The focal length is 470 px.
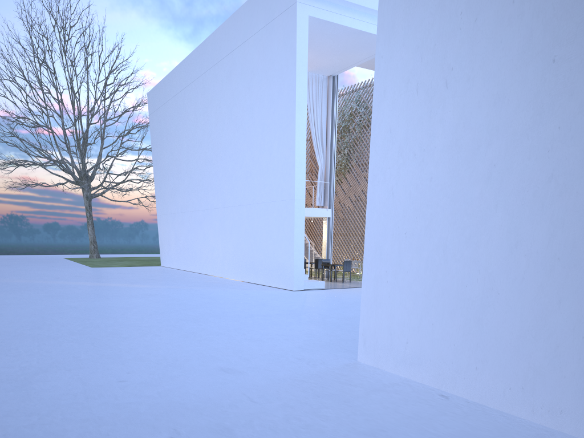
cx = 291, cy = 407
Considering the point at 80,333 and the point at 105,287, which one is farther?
the point at 105,287

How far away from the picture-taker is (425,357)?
279 cm

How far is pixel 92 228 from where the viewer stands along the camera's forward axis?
17882 millimetres

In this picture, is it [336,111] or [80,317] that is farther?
[336,111]

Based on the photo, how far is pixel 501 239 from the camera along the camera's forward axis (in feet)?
7.36

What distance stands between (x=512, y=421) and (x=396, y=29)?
2219 mm

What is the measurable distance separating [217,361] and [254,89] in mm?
6613

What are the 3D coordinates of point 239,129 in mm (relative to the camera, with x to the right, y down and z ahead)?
(-930, -4965, 8366)

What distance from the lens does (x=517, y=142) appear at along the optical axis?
2.10m

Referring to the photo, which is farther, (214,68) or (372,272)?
(214,68)

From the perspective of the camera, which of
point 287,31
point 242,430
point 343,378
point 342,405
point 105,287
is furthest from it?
point 105,287

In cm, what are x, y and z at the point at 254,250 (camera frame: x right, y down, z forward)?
(-69, -289, 864)

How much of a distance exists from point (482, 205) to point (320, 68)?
8.16 metres

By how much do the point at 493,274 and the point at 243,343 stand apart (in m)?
2.09

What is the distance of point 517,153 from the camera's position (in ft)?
6.92

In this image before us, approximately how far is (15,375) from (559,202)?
3.08 m

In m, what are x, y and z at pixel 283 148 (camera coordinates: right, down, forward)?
(-0.14, -4.02, 7.28)

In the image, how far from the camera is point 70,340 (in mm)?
3927

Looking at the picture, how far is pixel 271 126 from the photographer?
7.47 metres

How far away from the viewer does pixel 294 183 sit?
23.5 feet

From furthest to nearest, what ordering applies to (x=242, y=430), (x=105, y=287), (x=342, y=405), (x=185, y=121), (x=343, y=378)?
(x=185, y=121)
(x=105, y=287)
(x=343, y=378)
(x=342, y=405)
(x=242, y=430)

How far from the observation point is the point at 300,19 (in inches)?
255

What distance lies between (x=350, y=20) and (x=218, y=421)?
7457mm
